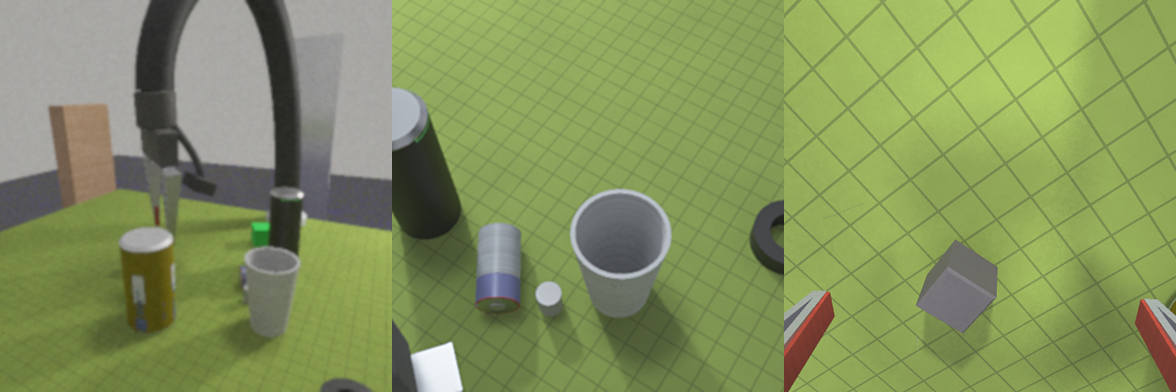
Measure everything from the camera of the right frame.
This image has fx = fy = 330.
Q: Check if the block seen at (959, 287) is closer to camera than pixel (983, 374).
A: Yes.
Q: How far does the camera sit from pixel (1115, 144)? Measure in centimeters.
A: 13.3 cm.
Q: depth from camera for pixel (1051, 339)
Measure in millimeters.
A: 172 mm.
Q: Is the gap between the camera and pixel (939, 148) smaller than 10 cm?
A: No.
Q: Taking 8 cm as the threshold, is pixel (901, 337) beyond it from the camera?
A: Yes.
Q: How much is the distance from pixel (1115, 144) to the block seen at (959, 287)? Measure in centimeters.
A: 8.6 cm.
